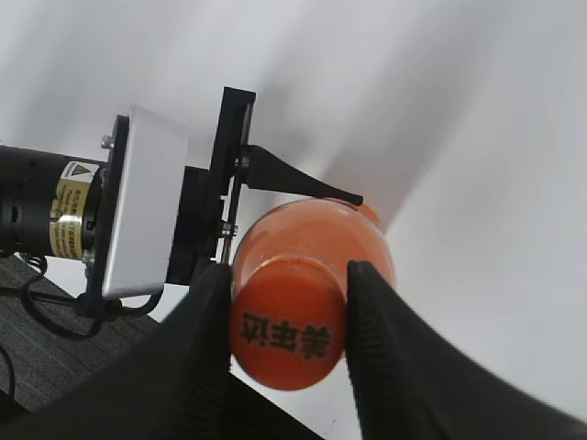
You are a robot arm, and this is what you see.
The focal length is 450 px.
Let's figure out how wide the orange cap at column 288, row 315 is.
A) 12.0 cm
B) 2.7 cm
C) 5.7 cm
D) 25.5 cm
B
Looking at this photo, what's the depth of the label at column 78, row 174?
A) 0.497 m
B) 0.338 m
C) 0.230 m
C
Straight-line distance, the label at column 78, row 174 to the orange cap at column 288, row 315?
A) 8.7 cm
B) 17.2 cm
B
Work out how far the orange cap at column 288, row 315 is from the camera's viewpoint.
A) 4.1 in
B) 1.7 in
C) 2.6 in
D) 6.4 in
A
